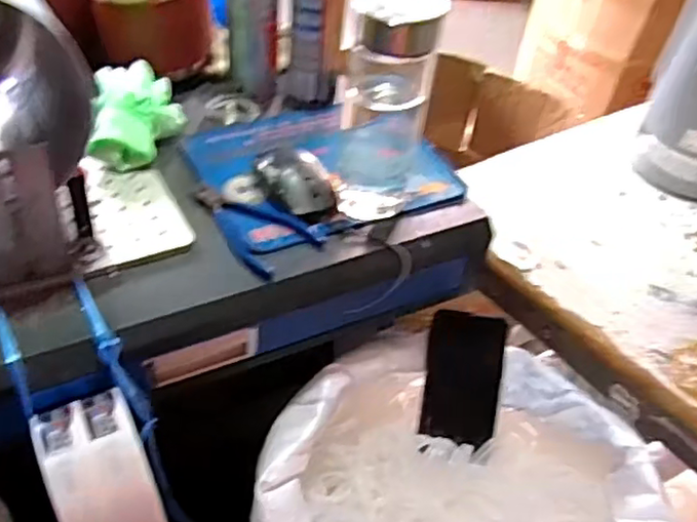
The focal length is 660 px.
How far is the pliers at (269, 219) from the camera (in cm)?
65.5
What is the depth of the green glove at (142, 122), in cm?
71.3
